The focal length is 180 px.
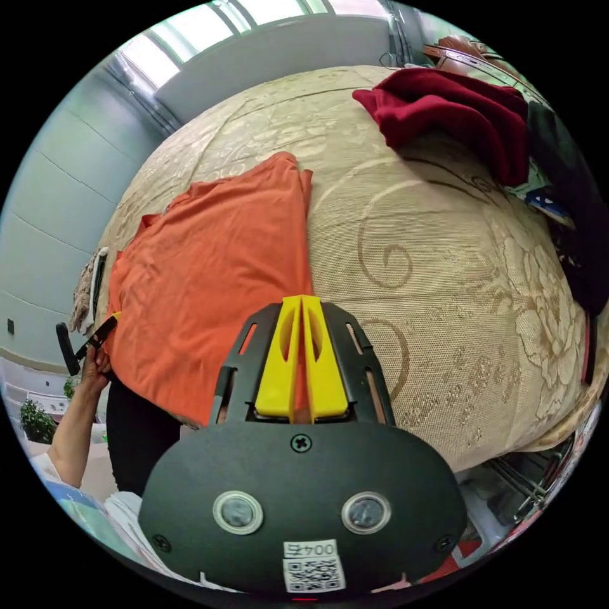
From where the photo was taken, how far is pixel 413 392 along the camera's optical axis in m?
0.165

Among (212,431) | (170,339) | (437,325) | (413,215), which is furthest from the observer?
(170,339)

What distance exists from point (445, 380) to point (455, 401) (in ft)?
0.099

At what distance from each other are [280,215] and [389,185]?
0.610 feet

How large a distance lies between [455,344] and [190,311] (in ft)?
1.285

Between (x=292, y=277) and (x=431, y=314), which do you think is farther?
(x=292, y=277)

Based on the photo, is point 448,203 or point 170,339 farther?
point 170,339

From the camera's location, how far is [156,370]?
27.3cm

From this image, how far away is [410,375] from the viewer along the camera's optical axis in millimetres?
171

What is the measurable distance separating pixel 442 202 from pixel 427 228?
68mm

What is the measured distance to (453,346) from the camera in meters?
0.160

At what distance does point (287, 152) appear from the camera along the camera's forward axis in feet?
0.916

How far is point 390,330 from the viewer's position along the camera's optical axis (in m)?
0.188

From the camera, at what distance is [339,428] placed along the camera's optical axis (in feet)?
0.167

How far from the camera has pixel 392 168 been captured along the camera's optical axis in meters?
0.229

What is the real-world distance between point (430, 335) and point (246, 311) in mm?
232

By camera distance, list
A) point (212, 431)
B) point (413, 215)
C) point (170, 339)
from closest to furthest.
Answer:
point (212, 431)
point (413, 215)
point (170, 339)

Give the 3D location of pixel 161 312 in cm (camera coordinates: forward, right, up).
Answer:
(30.4, -31.0, -0.4)

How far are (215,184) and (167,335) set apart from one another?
367mm

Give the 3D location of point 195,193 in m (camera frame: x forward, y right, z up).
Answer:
(0.356, -0.298, 0.311)

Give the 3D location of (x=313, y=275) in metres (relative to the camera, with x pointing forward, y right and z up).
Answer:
(0.230, 0.009, 0.047)

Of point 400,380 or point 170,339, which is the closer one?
point 400,380

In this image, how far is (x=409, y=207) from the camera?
21.0 centimetres
